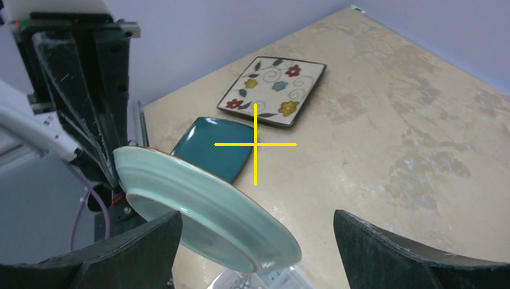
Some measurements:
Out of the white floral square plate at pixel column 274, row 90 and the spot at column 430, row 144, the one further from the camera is the white floral square plate at pixel column 274, row 90.
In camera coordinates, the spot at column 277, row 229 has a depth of seven inches.
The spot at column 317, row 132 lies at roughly twenty-two inches from the camera.
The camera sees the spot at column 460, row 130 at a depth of nineteen inches.
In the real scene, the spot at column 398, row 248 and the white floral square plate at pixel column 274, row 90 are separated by twenty-three inches, point to point.
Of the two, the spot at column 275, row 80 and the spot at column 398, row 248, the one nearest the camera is the spot at column 398, row 248.
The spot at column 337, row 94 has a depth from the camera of twenty-four inches.
